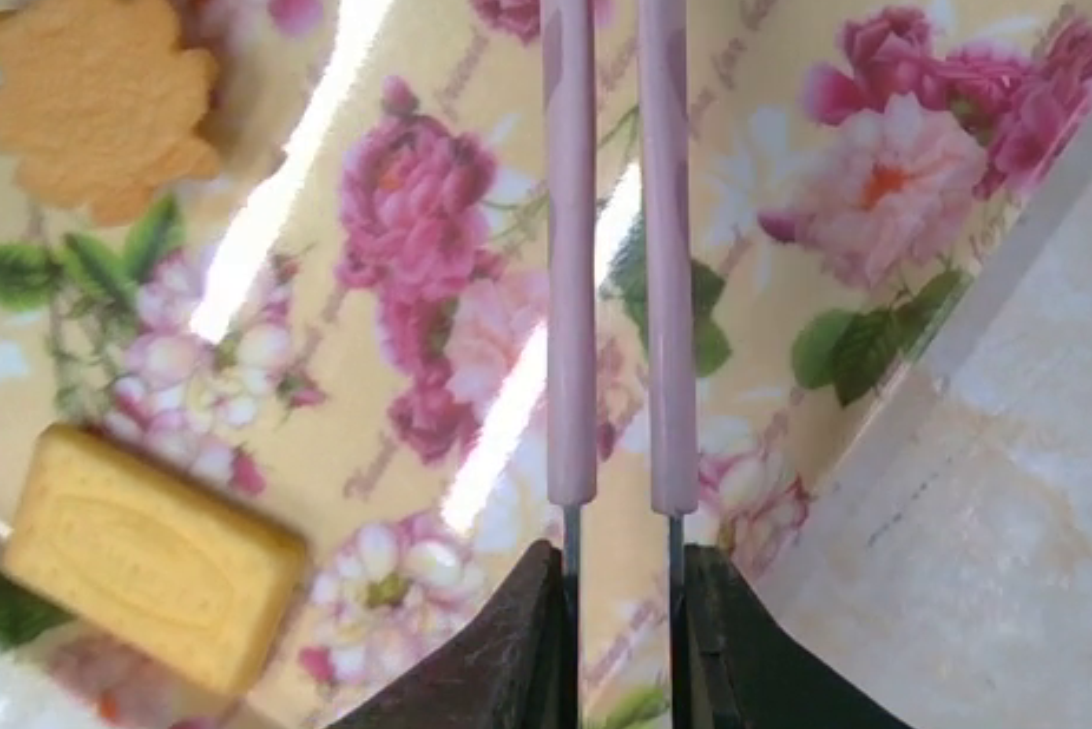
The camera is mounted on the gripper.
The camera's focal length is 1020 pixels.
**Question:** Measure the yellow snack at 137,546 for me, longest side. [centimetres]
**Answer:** 5.7

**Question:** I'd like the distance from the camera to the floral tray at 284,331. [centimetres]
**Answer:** 19.0

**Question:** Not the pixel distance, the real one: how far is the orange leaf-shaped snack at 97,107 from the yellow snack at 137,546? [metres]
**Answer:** 0.081

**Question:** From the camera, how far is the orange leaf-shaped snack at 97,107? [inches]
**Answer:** 6.8

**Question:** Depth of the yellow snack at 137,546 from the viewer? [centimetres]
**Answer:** 19.5

